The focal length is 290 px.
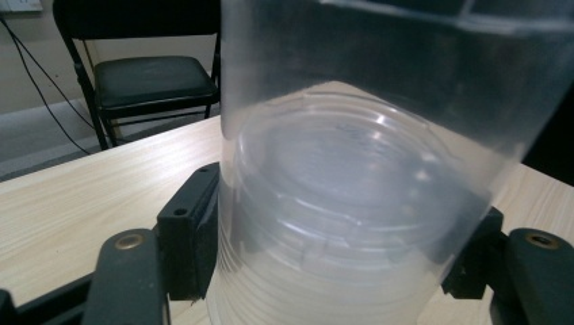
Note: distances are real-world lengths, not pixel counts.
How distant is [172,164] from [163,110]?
2.284ft

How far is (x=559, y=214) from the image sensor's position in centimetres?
32.3

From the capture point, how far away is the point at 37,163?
3.713 feet

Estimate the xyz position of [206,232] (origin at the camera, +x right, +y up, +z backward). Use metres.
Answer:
(-0.020, -0.018, -0.075)

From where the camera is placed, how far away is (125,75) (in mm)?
998

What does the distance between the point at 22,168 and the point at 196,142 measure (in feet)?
3.796

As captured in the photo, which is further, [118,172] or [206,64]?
[206,64]

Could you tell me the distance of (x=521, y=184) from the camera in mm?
359

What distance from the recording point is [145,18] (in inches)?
31.05

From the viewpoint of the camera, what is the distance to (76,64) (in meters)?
0.825

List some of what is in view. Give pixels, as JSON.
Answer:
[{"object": "clear cup wall", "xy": [352, 203]}]

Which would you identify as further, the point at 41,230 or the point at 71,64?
the point at 71,64

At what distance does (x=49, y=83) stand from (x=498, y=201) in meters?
1.374

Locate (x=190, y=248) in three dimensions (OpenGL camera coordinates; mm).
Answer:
(-22, -20, -68)

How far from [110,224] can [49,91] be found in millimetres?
1136

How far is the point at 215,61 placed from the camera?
3.365 ft

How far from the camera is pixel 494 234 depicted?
2.83 inches

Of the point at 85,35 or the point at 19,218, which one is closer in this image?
the point at 19,218
